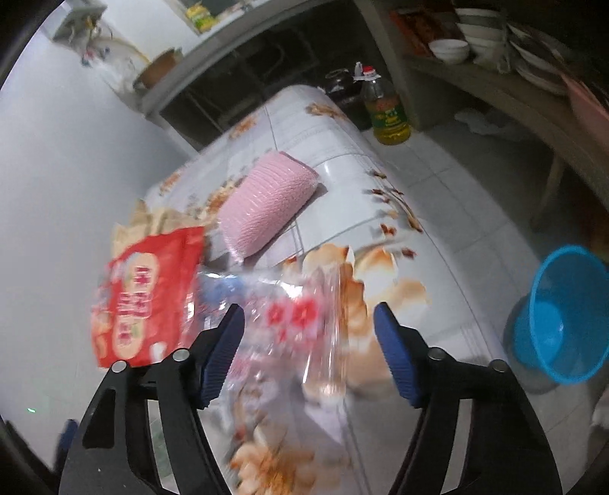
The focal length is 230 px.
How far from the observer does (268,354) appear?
0.152m

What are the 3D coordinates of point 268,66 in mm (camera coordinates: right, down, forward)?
(-221, -967, 932)

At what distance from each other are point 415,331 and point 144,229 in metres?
0.269

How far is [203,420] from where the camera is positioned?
0.146 m

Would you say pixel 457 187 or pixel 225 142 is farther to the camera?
pixel 457 187

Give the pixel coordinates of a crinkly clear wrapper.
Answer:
(297,316)

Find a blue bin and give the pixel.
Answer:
(563, 316)

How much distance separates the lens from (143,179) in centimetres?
66.0

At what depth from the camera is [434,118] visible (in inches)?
30.47

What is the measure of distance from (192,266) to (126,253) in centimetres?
10.1

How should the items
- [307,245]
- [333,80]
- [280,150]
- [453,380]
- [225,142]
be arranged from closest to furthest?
[453,380]
[307,245]
[280,150]
[225,142]
[333,80]

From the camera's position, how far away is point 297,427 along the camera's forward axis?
0.376ft

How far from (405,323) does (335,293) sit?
50mm

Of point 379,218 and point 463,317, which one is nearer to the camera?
point 463,317

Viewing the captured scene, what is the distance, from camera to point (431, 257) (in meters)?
0.140

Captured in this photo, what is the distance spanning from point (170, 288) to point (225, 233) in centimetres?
6.8

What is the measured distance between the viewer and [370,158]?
0.228 m

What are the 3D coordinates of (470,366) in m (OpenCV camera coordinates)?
(0.057, 0.041, 0.062)

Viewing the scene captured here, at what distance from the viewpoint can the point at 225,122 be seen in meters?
1.268
